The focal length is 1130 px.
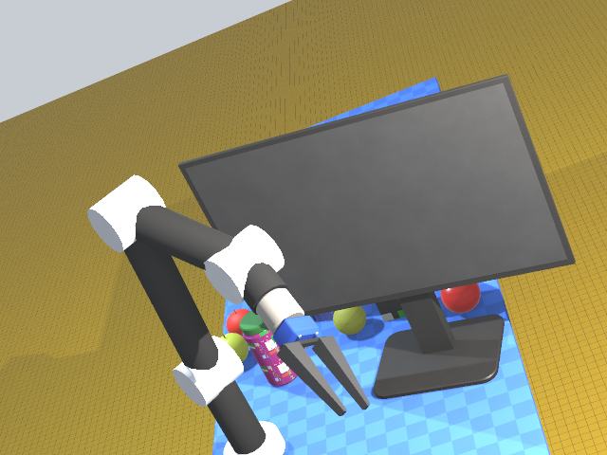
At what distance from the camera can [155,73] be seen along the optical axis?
641.9 centimetres

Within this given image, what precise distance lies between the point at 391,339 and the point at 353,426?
20.4 cm

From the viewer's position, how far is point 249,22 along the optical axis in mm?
6482

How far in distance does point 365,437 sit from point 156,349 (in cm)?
214.3

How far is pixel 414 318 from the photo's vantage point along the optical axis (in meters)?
1.902

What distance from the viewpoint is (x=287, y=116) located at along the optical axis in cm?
511.9

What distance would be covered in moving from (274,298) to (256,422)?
0.402m

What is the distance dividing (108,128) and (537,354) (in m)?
3.470

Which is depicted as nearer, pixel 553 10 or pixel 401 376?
pixel 401 376

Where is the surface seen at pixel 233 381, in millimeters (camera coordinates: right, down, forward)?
(-113, 250, 1831)

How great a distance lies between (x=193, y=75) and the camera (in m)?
6.116

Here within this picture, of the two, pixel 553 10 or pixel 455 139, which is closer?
pixel 455 139

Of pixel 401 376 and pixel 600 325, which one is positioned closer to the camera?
pixel 401 376

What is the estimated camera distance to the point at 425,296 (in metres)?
1.868

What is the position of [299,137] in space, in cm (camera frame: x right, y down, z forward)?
(-0.7, -13.8, 173.4)

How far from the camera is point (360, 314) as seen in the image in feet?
6.793

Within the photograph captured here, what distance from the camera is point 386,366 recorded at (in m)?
1.957

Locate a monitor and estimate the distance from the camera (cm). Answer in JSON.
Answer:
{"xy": [399, 220], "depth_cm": 178.0}
